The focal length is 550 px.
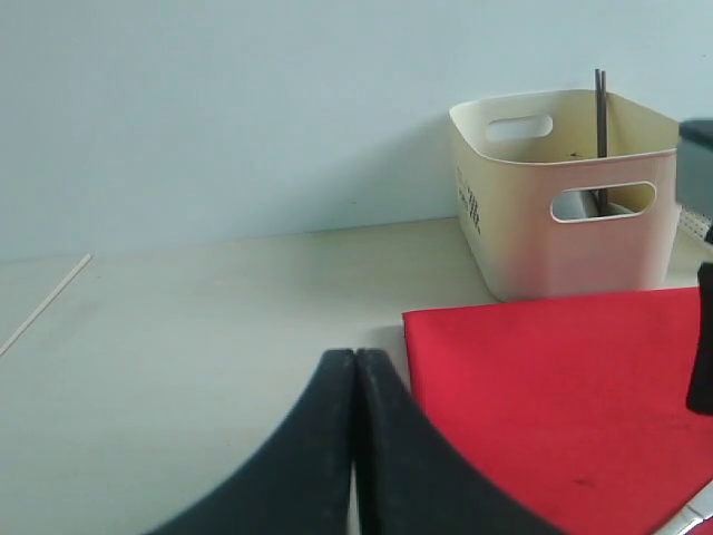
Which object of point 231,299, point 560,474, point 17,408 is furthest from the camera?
point 231,299

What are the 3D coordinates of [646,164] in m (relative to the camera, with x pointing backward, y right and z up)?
(-0.414, 0.218, 0.059)

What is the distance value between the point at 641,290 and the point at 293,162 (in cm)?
38.5

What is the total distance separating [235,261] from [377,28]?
0.995ft

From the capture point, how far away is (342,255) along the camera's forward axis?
627mm

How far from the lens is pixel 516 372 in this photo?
15.64 inches

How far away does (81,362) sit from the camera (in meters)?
0.495

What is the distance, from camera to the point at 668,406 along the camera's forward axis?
36.0 centimetres

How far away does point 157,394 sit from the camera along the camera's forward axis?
0.445 metres

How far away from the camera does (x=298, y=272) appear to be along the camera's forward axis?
603 mm

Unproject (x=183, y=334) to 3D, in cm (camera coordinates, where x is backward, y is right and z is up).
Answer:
(-51.7, -16.1, -8.6)

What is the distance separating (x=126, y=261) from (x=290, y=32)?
1.108 feet

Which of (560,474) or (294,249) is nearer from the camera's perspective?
(560,474)

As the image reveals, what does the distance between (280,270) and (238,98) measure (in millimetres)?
195

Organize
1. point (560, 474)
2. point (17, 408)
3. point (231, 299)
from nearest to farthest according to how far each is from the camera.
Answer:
1. point (560, 474)
2. point (17, 408)
3. point (231, 299)

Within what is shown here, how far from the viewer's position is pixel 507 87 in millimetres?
615

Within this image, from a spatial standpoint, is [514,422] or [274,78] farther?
[274,78]

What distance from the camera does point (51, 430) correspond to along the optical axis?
420mm

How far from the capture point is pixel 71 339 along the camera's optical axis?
0.531 meters

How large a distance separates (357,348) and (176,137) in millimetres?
332

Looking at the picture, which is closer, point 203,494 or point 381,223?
point 203,494

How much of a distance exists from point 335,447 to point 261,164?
0.589 metres

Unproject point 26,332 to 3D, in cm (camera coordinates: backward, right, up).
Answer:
(-55.0, -32.6, -8.9)
